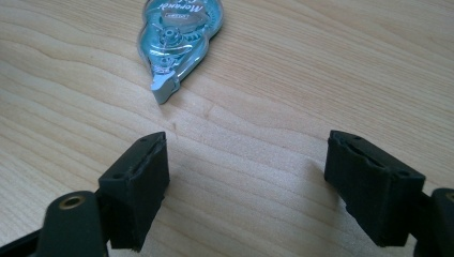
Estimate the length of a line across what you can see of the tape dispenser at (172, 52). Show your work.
Physical span ≈ 3.8 cm
Endpoints: (139, 52), (207, 52)
Span in the image = 207 - 139 = 68 px
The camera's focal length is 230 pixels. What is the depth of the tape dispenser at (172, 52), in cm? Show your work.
Depth = focal length × physical span / span in the image = 230 × 3.8 / 68 = 12.9 cm
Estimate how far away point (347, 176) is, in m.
0.078
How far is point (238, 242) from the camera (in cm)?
9.2
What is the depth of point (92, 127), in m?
0.118
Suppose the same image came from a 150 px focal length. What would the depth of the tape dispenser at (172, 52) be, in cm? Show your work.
Depth = focal length × physical span / span in the image = 150 × 3.8 / 68 = 8.4 cm
